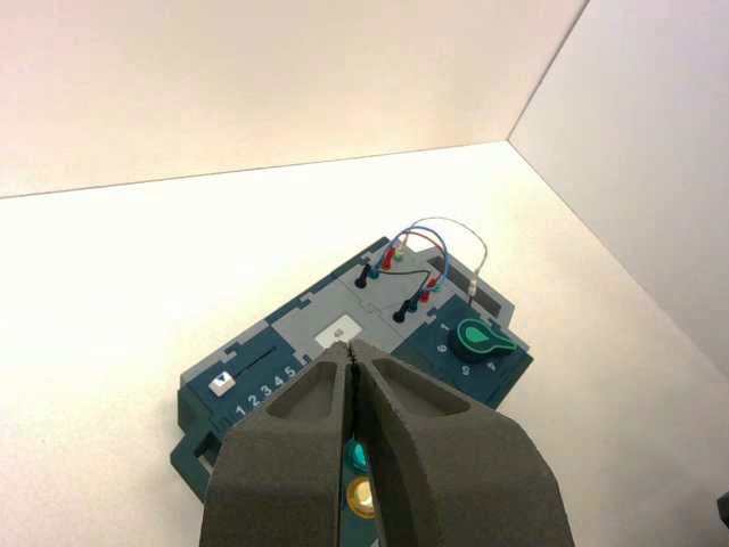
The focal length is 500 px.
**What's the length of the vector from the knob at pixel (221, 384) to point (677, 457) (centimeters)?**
I'd say 56.8 centimeters.

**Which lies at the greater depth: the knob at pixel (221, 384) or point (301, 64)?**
Point (301, 64) is the more distant one.

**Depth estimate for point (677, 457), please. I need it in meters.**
It's about 0.640 meters away.

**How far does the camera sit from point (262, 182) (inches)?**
Approximately 28.8 inches.

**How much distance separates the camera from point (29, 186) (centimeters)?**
About 57.8 centimeters.

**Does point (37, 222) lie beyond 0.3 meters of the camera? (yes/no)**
Yes

